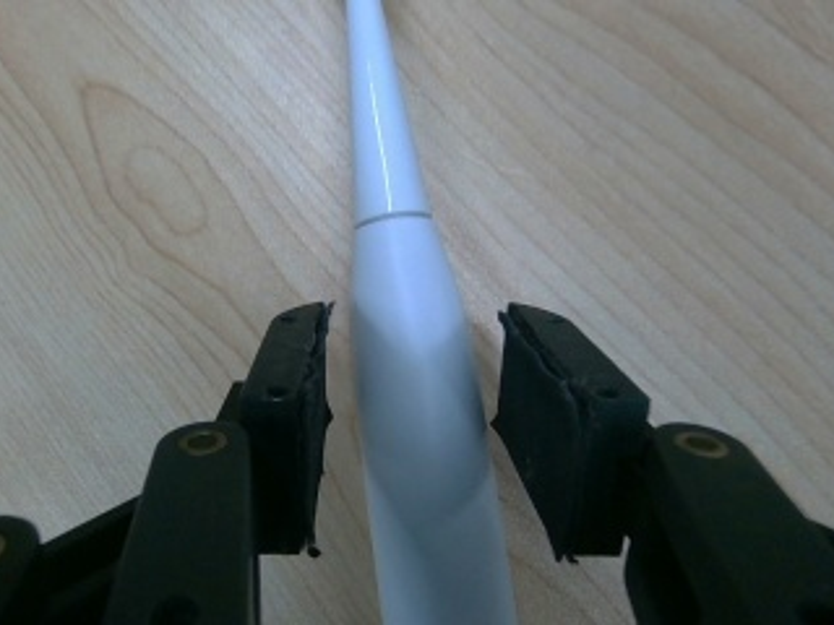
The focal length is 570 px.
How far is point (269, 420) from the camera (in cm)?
7.2
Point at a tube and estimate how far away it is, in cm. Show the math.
Pixel: (439, 540)
Edges: (356, 323), (459, 307)
Size in pixels = √((459 - 356)² + (323 - 307)²) = 104 px
True size ≈ 1.7 cm
Depth = focal length × true size / size in pixels = 570 × 1.7 / 104 = 9.3 cm
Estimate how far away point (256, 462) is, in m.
0.073
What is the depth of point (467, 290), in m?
0.124
